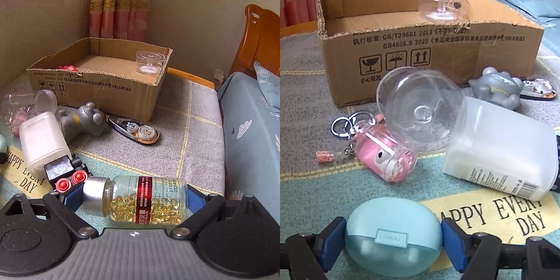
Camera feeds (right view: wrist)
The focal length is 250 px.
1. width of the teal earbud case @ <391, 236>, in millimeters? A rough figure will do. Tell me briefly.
Edge to edge, the teal earbud case @ <391, 236> spans 52 mm.
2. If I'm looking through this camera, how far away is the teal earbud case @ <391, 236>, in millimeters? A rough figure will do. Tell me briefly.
The teal earbud case @ <391, 236> appears at a camera distance of 127 mm.
